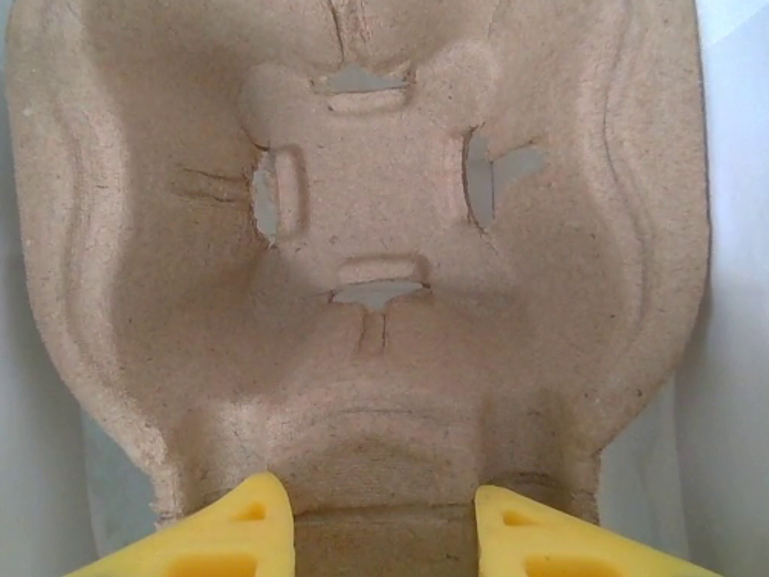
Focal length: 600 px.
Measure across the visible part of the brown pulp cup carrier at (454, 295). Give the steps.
Physical span ~ 9.8 cm
Edges: (29, 295), (702, 295)
Apparent span = 702 - 29 = 673 px
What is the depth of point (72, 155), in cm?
8.7
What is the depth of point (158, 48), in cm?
9.7
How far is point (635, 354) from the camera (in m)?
0.09
